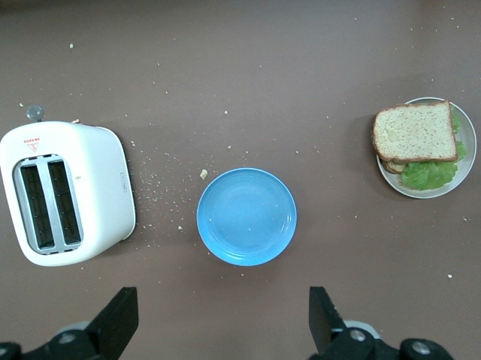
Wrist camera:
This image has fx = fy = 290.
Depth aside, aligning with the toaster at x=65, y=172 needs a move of 26.4 cm to the left and 5.3 cm up.
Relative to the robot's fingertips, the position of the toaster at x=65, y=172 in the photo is higher.
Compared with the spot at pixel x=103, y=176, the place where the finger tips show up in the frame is lower.
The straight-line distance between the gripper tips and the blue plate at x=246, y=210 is 42.7 cm.
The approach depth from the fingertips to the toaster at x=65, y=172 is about 28.7 cm.
